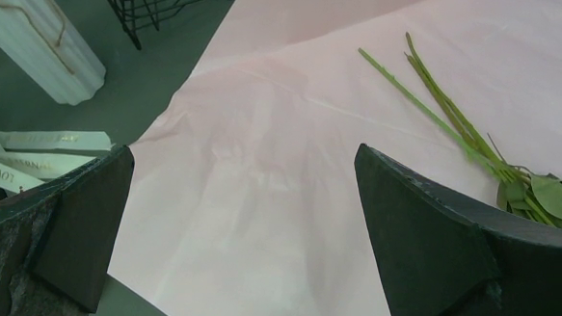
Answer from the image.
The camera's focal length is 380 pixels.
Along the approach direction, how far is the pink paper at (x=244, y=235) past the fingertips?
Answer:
Still 5.8 cm.
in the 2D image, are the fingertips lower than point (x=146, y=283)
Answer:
No.
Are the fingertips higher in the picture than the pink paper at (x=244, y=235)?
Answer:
Yes.
